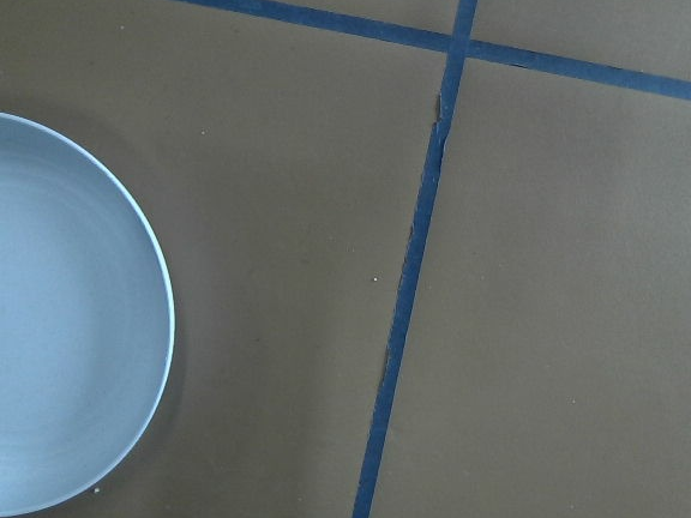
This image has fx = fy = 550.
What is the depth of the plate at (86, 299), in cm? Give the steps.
Actual size ≈ 19.3 cm
Edge pixels: (86, 152), (86, 488)
Size in the image = 488 − 152 = 336 px
Distance = focal length × actual size / size in the image = 550 × 19.3 / 336 = 31.6 cm
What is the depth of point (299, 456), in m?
0.336
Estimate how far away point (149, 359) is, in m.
0.322
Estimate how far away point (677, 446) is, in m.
0.328
